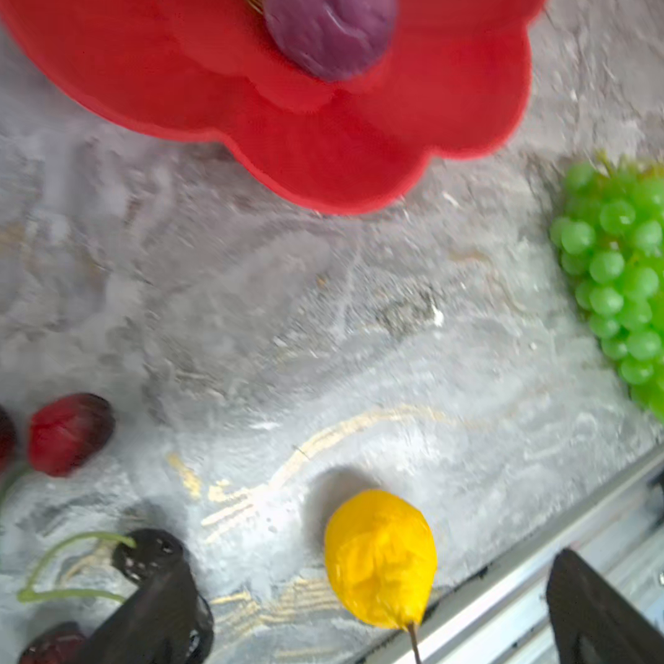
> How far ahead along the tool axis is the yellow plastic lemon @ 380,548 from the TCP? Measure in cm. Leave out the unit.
5.9
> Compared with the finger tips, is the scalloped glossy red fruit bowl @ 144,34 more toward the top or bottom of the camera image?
top
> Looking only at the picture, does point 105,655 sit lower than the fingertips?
yes
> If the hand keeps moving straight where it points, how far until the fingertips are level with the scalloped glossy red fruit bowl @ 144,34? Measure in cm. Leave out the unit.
14.6
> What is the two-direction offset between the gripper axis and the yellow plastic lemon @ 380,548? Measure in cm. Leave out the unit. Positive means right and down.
(0.6, 6.5)
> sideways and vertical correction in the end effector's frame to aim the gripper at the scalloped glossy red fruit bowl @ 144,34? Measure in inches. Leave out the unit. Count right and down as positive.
(-3.5, -4.6)
